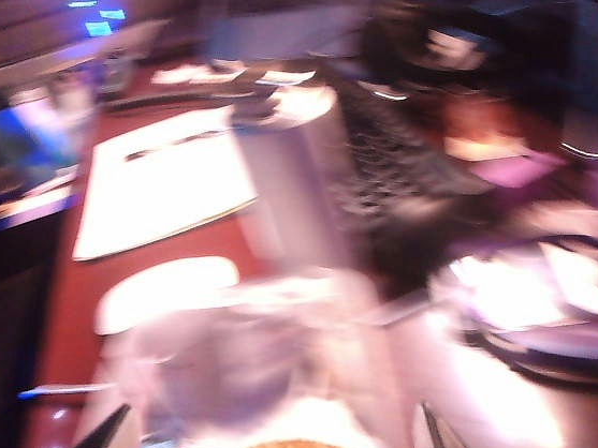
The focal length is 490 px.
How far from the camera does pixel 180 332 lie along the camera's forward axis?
26.0cm

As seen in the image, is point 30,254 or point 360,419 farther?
point 30,254

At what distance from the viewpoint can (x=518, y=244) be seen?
0.377 meters

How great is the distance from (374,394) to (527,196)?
252mm

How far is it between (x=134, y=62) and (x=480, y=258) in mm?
933

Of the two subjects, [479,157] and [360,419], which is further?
[479,157]

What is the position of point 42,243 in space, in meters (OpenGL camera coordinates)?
(-0.508, -0.039, -1.001)

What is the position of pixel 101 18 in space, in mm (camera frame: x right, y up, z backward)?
(-478, 499, -1213)

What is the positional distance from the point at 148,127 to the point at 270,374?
618 millimetres

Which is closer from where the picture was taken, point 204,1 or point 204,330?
point 204,330

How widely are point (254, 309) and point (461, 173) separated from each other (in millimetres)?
258

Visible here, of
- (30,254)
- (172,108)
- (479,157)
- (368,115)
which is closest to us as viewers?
(479,157)

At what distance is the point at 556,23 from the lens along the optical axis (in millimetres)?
536

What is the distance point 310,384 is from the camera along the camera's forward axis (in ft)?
0.877

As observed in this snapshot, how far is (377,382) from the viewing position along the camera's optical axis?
0.262 m

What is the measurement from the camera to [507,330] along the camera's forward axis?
1.081ft

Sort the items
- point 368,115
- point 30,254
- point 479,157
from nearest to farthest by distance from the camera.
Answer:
point 479,157
point 368,115
point 30,254

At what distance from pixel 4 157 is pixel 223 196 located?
70.2cm

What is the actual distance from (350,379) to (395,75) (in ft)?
1.469

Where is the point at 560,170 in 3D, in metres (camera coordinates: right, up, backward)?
(0.242, 0.049, -0.443)

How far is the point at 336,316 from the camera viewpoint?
0.893 feet

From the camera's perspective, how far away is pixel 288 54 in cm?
84.5

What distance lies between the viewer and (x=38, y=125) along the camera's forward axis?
103.5 cm
